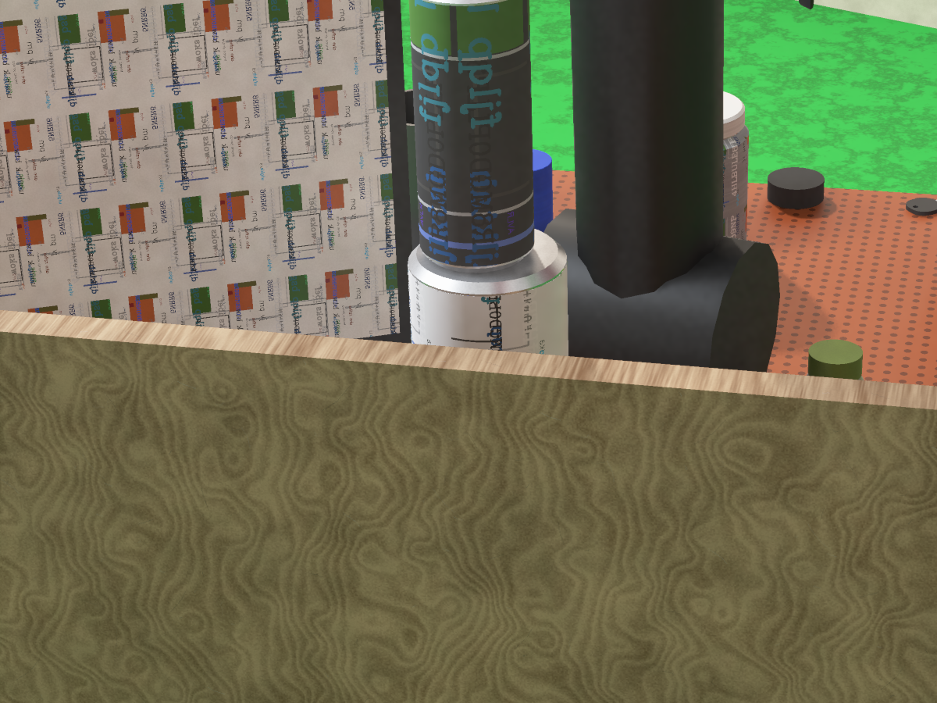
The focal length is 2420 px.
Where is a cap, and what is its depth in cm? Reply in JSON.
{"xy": [796, 187], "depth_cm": 176.7}
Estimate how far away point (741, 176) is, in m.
1.674
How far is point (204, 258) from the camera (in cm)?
126.3
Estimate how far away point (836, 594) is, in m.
1.023
